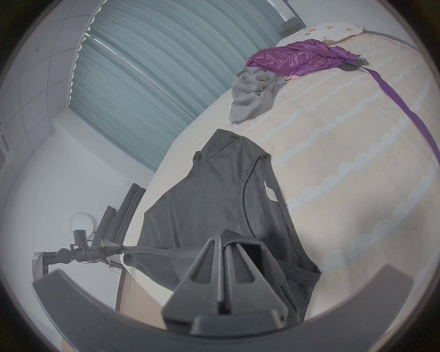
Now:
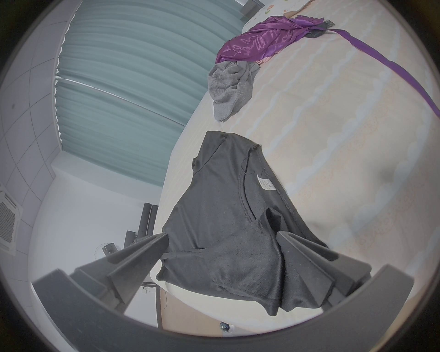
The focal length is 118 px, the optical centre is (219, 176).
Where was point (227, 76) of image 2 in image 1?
[254, 82]
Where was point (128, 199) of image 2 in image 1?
[118, 174]
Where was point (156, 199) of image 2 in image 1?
[146, 182]
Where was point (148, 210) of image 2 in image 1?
[134, 191]
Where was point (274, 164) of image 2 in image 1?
[281, 177]
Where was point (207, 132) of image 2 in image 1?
[218, 129]
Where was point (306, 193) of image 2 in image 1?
[307, 212]
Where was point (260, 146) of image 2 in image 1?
[270, 155]
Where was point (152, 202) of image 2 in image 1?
[140, 184]
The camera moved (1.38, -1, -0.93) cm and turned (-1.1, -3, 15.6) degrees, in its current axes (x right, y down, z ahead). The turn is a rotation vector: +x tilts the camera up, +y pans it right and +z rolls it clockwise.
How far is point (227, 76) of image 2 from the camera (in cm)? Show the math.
In image 1: (254, 82)
Lens distortion: too large to triangulate
Estimated depth ≈ 27.5 cm
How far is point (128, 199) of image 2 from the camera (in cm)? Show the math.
In image 1: (118, 174)
Lens distortion: too large to triangulate
Estimated depth ≈ 200.7 cm
